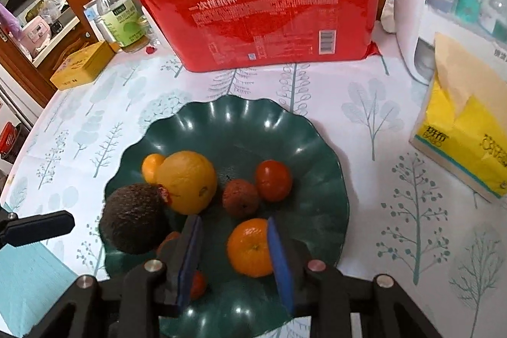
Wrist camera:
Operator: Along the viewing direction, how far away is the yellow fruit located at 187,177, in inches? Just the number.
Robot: 7.2
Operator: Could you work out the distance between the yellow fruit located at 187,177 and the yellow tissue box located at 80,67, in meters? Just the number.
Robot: 0.427
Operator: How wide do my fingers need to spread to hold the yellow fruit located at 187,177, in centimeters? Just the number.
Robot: 4.8
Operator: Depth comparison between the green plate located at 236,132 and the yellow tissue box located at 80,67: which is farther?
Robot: yellow tissue box
